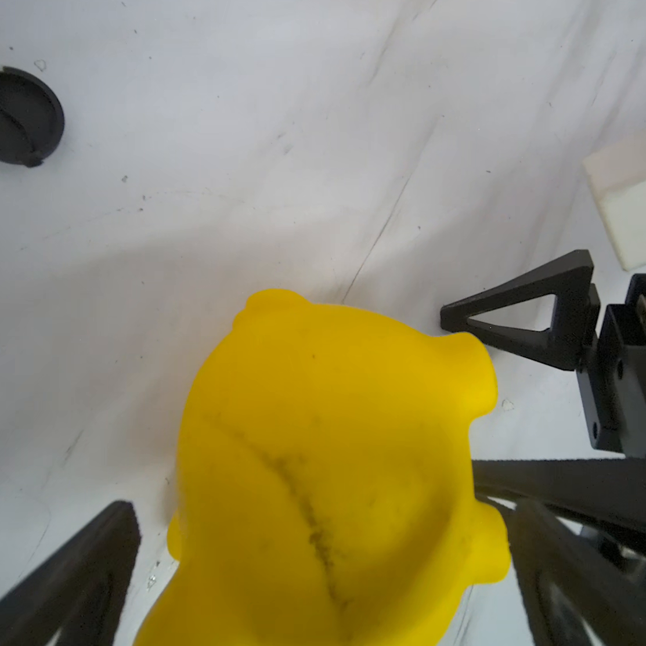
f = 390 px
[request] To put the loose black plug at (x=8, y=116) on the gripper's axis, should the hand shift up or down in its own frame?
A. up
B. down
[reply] A. up
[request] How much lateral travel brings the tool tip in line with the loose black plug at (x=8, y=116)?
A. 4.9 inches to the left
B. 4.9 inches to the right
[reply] A. 4.9 inches to the left
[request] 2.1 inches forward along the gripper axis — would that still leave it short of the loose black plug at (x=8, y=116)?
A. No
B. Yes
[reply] B. Yes
